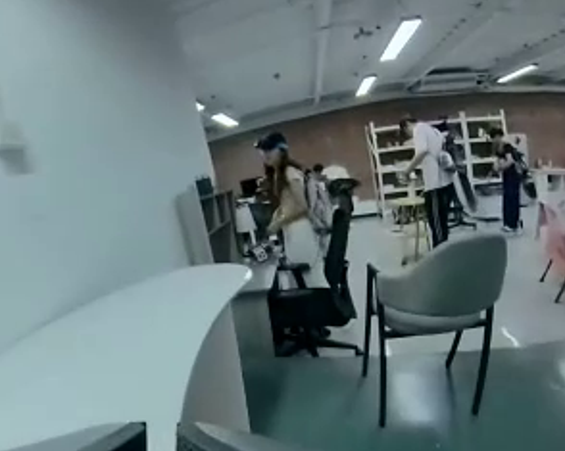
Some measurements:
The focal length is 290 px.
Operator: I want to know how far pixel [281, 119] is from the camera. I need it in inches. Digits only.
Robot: 217.6
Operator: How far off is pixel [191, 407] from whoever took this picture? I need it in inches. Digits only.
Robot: 31.2
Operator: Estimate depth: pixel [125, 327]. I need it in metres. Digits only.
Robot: 0.585
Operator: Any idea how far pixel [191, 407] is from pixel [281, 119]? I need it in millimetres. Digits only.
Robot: 5368
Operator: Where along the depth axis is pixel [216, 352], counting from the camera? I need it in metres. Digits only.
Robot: 0.799
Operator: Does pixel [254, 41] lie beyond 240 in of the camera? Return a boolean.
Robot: false
